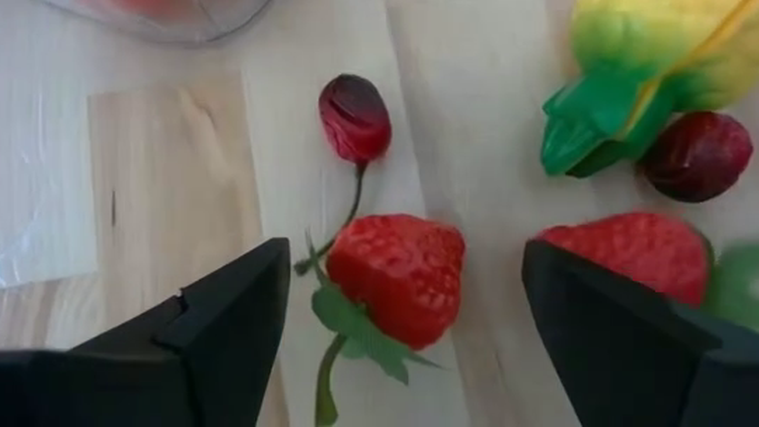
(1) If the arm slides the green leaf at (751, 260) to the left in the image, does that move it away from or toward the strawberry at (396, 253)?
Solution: toward
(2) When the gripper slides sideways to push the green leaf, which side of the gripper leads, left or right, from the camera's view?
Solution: right
